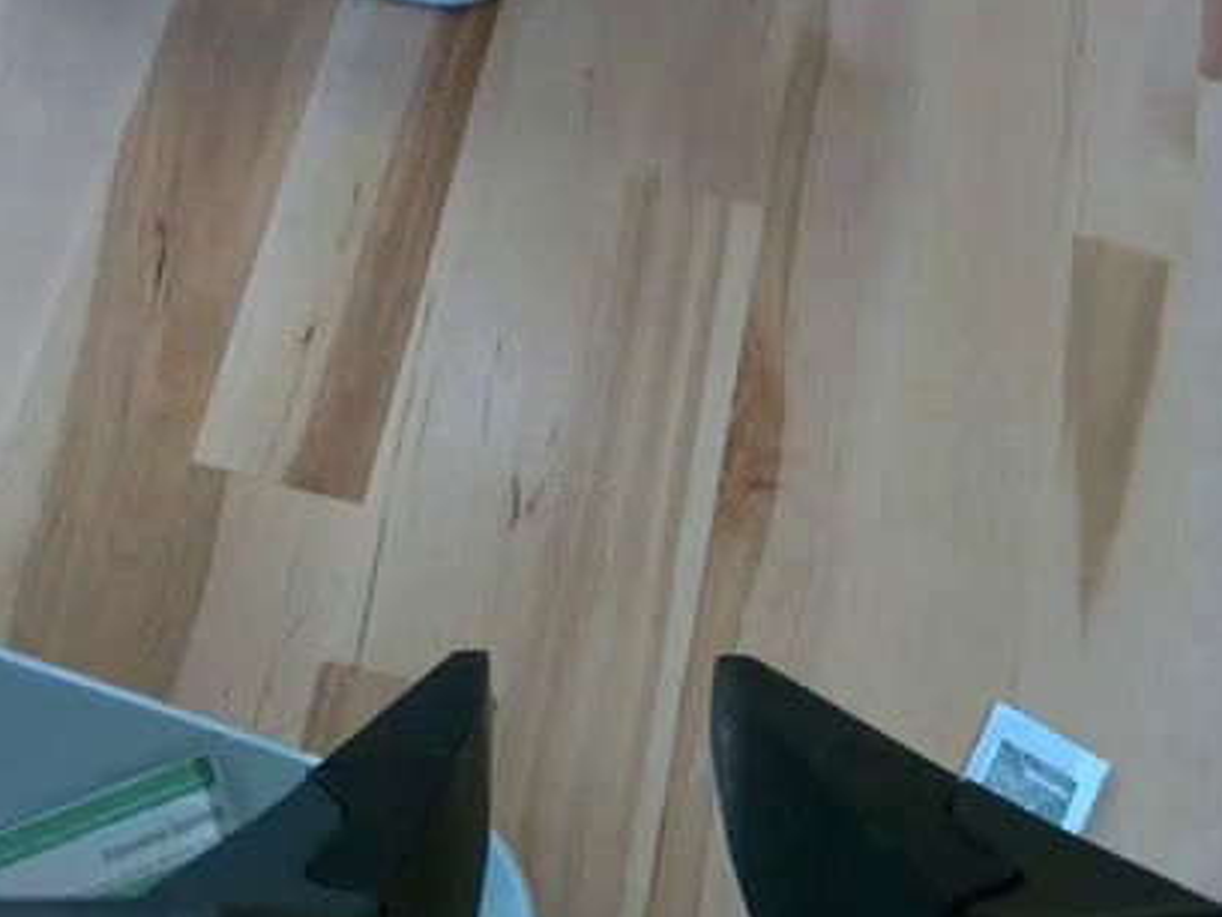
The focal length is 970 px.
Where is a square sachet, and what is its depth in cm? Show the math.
Pixel: (1031, 777)
Edges: (979, 737), (1097, 801)
Span in pixels = √((1097 − 979)² + (801 − 737)²) = 134 px
True span ≈ 3.4 cm
Depth = focal length × true span / span in pixels = 970 × 3.4 / 134 = 24.6 cm
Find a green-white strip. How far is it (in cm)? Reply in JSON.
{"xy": [40, 840], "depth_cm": 21.2}
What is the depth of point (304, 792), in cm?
7.1
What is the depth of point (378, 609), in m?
0.237
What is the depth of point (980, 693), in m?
0.249
